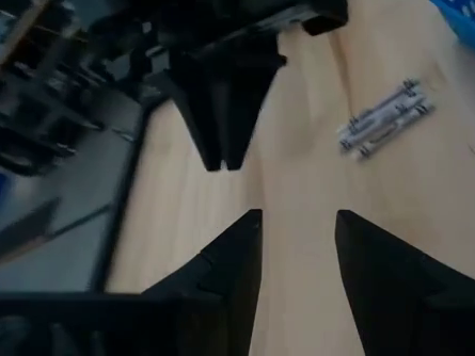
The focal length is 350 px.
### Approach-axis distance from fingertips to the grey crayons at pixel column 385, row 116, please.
22.2 centimetres.

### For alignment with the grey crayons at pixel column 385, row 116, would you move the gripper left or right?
Right.

